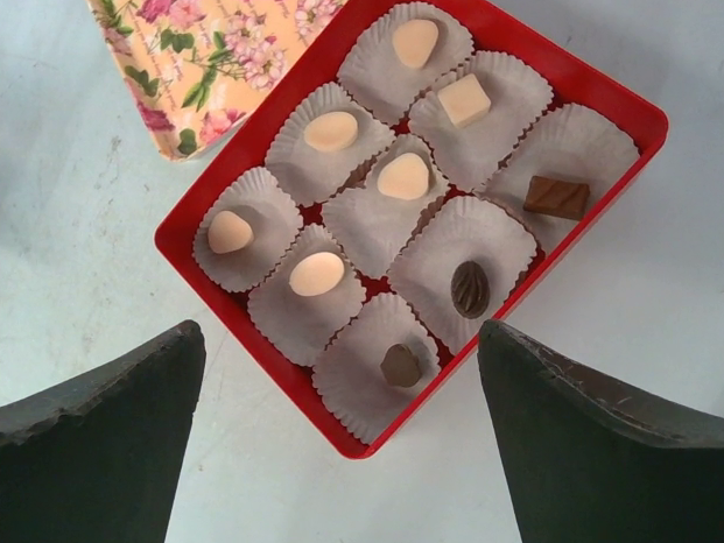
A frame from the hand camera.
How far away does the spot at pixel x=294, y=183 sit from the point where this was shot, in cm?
About 35.5 centimeters.
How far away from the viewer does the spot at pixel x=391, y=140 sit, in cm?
About 34.3 centimeters.
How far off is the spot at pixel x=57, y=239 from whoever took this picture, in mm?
About 429 millimeters.
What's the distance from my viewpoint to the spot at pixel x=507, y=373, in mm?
About 124 millimeters.
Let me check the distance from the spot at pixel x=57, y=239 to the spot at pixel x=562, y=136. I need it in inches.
About 16.2 inches.
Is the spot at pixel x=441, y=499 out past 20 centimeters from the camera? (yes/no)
Yes.
